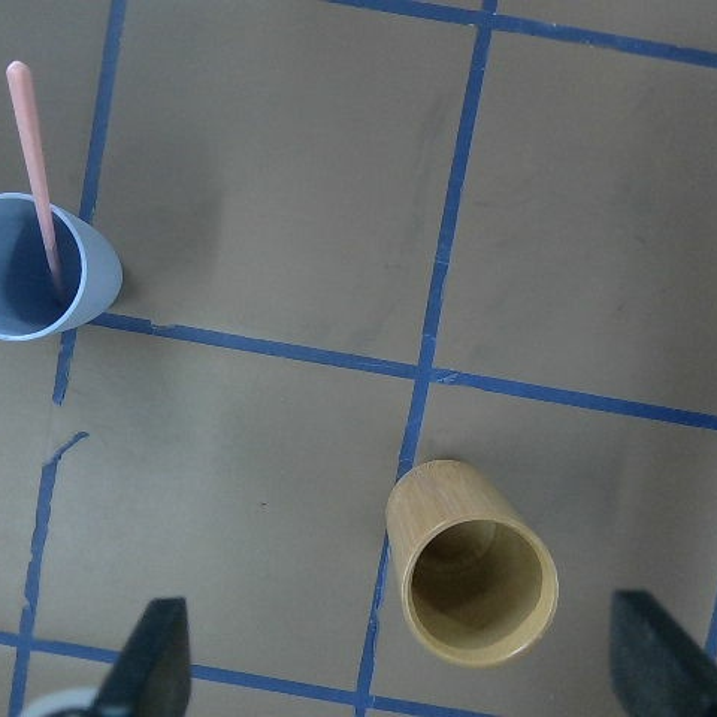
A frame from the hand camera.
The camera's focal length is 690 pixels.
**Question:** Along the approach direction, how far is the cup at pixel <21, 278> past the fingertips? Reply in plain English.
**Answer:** Along the gripper's pointing direction, the cup at pixel <21, 278> lies ahead of the fingertips by 11.7 inches.

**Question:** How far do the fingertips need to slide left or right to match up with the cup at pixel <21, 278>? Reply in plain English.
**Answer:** I need to move sideways to line up with the cup at pixel <21, 278>, and the move is 8.7 inches left.

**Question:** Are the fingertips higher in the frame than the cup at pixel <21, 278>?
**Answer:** No.

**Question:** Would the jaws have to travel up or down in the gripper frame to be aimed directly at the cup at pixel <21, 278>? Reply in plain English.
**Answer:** For pointing at the cup at pixel <21, 278>, the required vertical shift in gripper coordinates is up.

